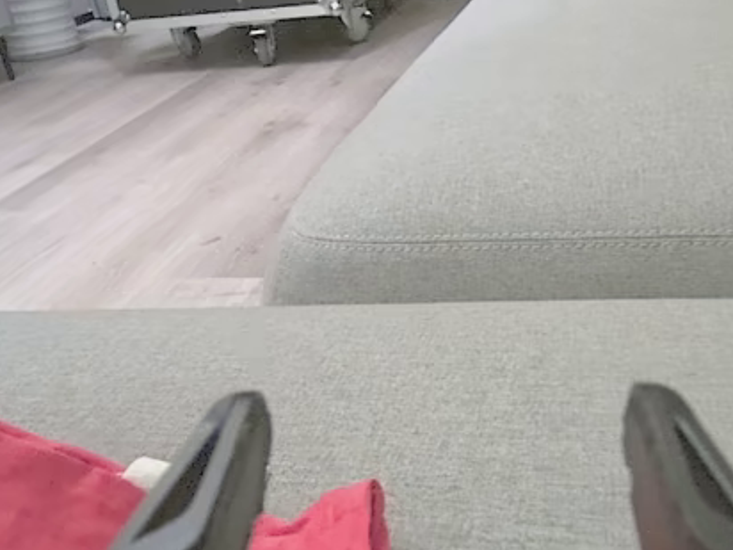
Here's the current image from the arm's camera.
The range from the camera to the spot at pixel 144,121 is 230.1 cm.
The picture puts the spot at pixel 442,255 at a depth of 56.5 cm.
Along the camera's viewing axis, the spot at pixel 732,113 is 61.0 cm out.
